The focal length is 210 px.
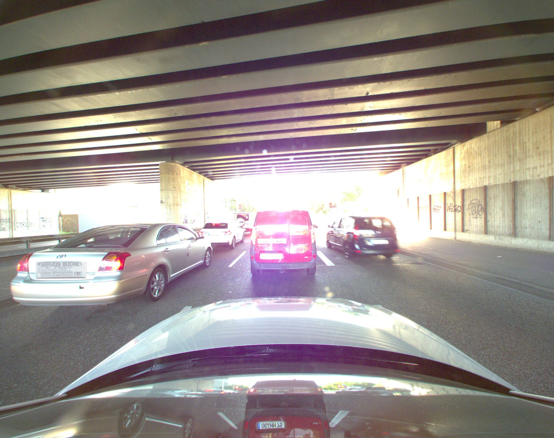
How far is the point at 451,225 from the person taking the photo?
34.3 feet

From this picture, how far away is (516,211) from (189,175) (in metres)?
16.5

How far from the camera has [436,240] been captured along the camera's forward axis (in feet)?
33.6

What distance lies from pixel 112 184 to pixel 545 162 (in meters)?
29.4

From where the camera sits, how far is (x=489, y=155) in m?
8.46

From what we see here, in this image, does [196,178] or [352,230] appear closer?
[352,230]

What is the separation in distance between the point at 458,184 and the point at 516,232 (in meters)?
3.28

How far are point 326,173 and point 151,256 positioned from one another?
16645 millimetres

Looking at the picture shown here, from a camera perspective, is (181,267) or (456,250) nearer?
(181,267)

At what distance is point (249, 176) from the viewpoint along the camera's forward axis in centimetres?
1963

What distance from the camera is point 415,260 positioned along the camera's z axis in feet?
23.0

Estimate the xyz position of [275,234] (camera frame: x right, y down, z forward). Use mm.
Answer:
(-137, 417, 5199)

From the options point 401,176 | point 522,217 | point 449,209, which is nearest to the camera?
point 522,217

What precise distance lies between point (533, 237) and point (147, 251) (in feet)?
37.5

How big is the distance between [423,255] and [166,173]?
527 inches

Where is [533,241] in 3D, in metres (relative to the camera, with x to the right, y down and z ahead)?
(8.59, 0.78, 7.04)

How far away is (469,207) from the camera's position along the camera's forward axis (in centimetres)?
946

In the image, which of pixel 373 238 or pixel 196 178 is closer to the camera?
pixel 373 238

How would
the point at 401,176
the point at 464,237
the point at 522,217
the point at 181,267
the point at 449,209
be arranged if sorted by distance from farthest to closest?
the point at 401,176 → the point at 449,209 → the point at 464,237 → the point at 522,217 → the point at 181,267

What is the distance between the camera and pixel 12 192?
2002cm

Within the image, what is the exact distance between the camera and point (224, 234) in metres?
9.95

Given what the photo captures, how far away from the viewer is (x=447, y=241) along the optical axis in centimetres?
995

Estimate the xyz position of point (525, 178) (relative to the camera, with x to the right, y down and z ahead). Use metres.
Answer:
(8.52, -1.35, 7.23)
